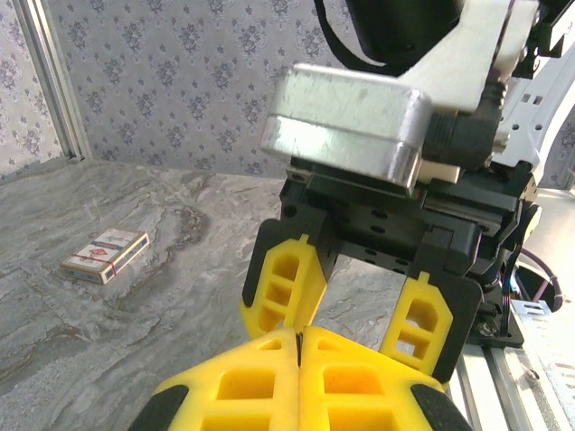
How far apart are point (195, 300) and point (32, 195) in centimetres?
40.4

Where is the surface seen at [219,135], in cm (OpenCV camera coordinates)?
(-14.2, -16.5, 73.9)

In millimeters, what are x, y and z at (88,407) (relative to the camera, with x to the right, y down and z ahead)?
(-161, 155, 285)

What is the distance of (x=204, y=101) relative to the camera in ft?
2.328

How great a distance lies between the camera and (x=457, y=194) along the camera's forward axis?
135 millimetres

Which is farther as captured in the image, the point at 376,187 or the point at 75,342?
the point at 75,342

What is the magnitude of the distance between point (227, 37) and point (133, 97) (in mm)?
244

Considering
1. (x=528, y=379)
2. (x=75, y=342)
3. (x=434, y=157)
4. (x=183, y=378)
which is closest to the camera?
(x=183, y=378)

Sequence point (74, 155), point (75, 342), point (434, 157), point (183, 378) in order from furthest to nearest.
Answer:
1. point (74, 155)
2. point (75, 342)
3. point (434, 157)
4. point (183, 378)

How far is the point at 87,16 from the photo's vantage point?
67.1cm

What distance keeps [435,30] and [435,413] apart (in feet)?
0.477

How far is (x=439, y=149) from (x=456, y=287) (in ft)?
0.205

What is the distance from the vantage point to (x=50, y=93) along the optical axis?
0.736 metres

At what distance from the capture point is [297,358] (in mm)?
74

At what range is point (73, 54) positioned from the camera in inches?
28.12

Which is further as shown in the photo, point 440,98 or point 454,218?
point 454,218

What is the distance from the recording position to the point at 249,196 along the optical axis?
23.37 inches

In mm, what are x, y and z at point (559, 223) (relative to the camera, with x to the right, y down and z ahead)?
(421, 13, 538)

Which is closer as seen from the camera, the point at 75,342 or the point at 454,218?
the point at 454,218

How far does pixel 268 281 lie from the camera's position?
0.147m

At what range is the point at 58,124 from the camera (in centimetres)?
76.7

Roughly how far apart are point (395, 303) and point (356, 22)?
309 mm

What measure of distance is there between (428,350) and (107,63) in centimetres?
79.9
